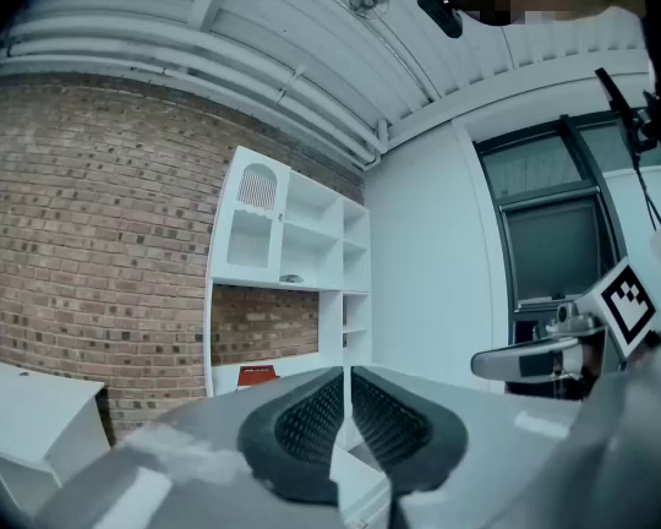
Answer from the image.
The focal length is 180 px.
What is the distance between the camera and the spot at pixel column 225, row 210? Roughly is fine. ~72 cm.
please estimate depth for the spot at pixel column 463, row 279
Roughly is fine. ~105 cm.
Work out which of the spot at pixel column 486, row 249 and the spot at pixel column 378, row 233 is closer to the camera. The spot at pixel column 486, row 249.
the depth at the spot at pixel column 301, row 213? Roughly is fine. ~126 cm.
